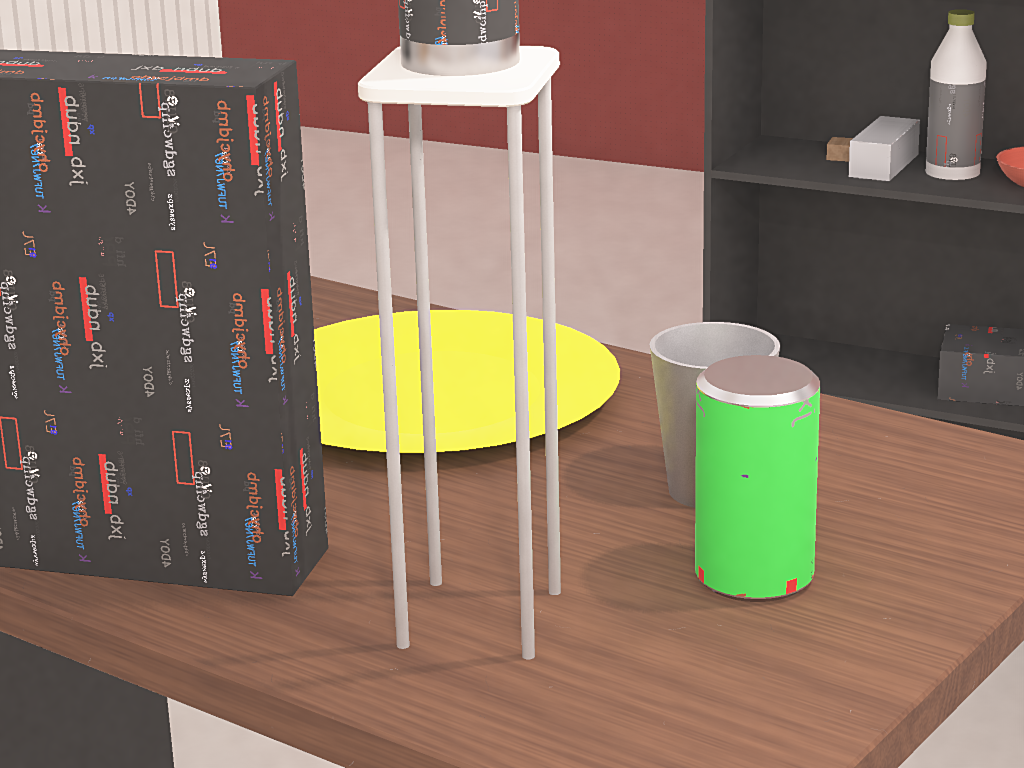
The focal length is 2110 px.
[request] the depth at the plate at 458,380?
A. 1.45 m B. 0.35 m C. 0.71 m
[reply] A
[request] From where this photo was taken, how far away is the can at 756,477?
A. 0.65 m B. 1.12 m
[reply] B
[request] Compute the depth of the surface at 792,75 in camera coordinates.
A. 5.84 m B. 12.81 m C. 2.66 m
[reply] C
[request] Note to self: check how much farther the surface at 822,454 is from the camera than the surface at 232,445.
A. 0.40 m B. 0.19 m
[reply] B
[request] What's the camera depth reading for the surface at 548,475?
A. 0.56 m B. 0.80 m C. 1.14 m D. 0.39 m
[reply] C
